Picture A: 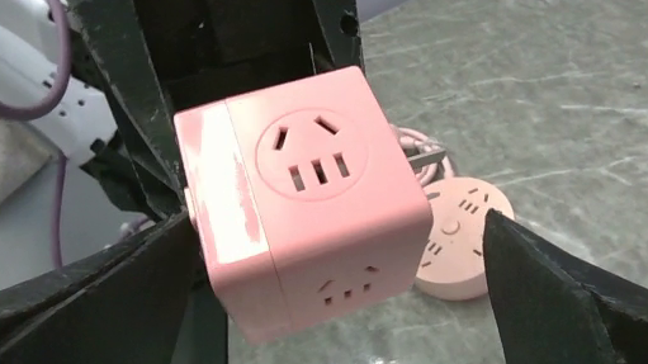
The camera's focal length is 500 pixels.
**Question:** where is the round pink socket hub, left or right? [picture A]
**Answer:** right

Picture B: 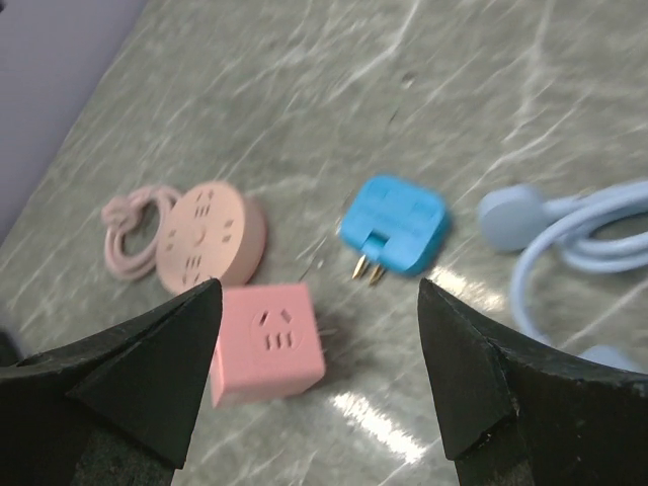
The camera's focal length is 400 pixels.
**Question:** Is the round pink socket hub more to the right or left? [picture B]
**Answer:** left

